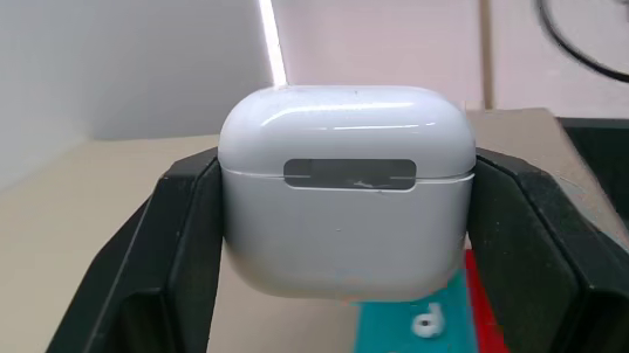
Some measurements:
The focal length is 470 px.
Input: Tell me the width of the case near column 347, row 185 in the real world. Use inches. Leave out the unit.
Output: 1.8
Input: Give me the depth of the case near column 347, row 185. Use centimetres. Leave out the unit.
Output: 8.7
